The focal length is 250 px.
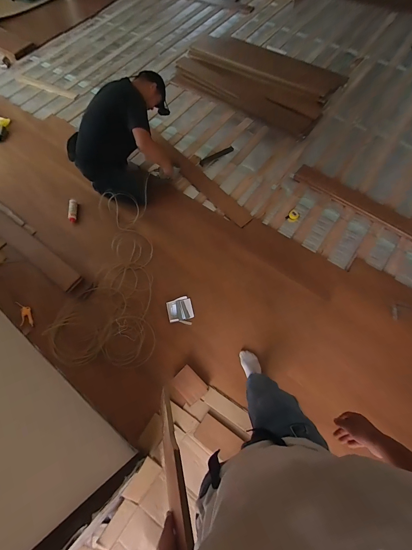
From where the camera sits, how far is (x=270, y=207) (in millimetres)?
1821

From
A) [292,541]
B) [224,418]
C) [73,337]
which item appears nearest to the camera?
[292,541]

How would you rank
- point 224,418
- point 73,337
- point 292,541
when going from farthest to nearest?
point 73,337 > point 224,418 > point 292,541

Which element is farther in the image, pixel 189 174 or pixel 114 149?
pixel 189 174

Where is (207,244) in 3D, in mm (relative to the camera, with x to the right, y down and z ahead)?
(10, -205, 1707)

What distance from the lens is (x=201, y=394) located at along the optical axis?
1.346 meters

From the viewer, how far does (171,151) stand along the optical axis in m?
1.954

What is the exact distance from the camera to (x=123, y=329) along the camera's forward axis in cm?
147.9

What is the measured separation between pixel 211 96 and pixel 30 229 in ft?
5.847

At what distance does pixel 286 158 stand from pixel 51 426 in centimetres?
204.8

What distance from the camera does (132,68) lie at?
2246 millimetres

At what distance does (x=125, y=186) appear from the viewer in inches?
67.11

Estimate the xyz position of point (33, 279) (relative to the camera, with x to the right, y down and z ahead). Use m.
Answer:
(-1.090, 0.029, 1.583)

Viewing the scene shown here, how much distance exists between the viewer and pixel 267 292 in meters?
1.579

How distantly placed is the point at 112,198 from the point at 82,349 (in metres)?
1.015

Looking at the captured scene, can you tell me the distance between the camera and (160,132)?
7.014ft

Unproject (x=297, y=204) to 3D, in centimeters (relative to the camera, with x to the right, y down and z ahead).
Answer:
(65.8, -50.5, 183.3)

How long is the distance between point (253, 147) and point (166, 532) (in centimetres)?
215.3

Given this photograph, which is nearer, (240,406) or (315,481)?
(315,481)

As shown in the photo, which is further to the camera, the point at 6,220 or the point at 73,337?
the point at 6,220

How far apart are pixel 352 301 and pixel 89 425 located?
1.528 meters

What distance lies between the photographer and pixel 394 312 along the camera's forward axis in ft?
4.566

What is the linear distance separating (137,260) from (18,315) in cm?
78.4
